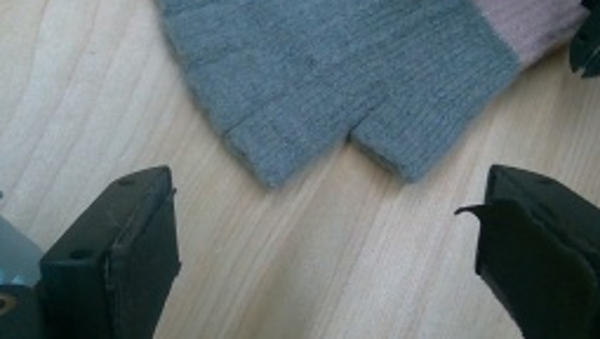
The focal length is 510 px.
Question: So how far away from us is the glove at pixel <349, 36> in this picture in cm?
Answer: Around 18.7 cm.

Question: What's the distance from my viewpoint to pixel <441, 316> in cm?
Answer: The camera is 16.5 cm from pixel <441, 316>.

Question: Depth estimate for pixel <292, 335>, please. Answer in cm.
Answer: I'd say 15.4 cm.

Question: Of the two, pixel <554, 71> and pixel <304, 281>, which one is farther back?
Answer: I'd go with pixel <554, 71>.

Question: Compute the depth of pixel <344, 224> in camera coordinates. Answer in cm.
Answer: Pixel <344, 224> sits about 17.0 cm away.

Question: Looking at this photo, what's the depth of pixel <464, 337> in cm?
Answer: I'd say 16.3 cm.

